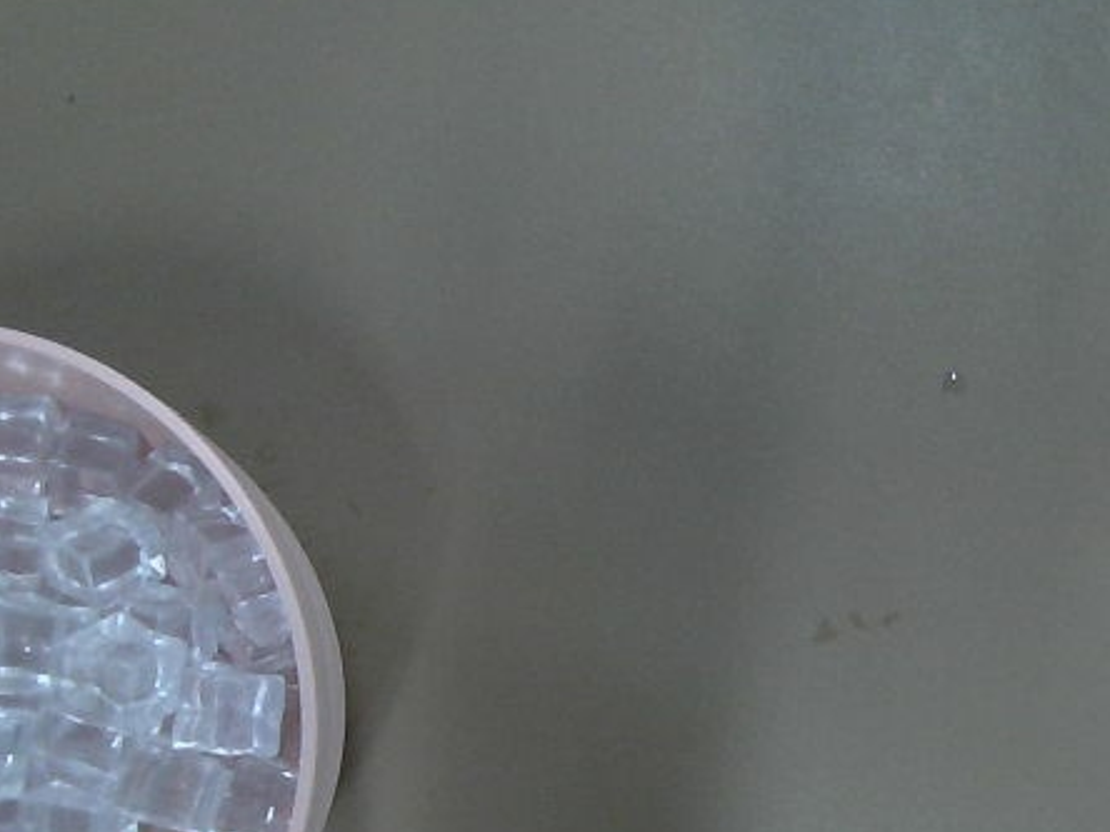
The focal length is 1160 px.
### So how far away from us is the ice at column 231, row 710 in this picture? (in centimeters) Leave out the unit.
31.3

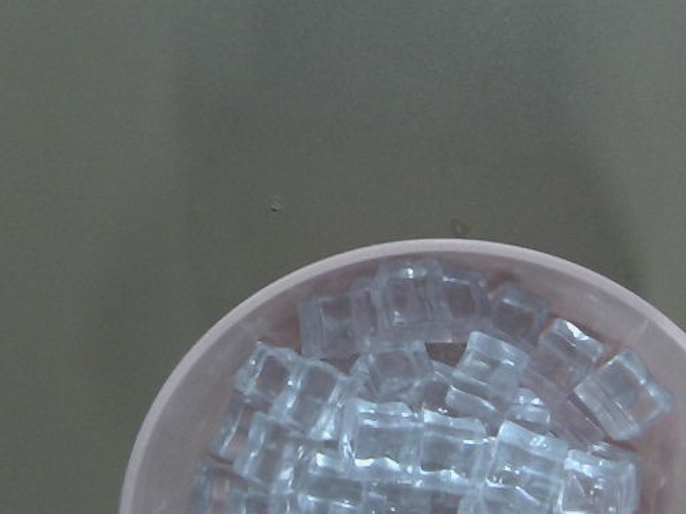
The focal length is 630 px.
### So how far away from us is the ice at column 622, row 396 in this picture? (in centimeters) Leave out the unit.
22.4

